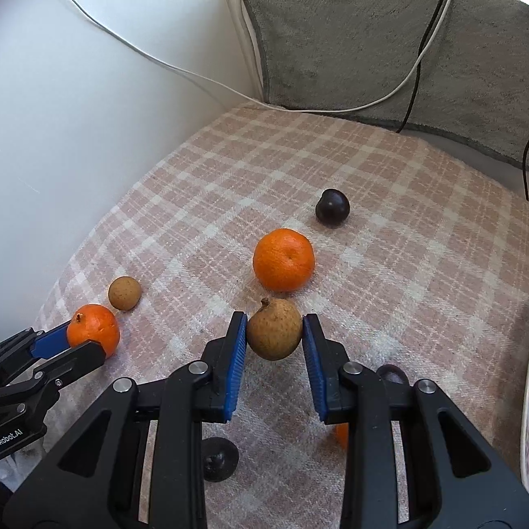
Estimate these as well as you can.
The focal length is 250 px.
When the dark plum located at 332,208 and the brown pear located at 275,335 are compared by distance to the camera, the closer is the brown pear.
The real-world width of the dark plum located at 332,208 is close to 1 in.
Measured across, the brown pear located at 275,335 comes to 1 in.
